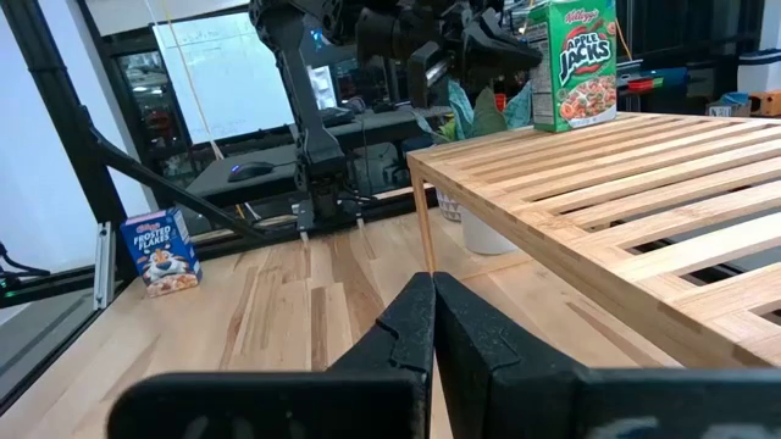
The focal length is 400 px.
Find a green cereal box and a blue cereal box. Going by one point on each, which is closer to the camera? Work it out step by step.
Green cereal box: pixel (570, 31), depth ≈ 38.1 cm
Blue cereal box: pixel (155, 233), depth ≈ 58.5 cm
Depths: 38.1 < 58.5
Closer: green cereal box
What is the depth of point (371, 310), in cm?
47.2
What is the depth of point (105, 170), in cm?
64.2
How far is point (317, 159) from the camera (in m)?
0.703
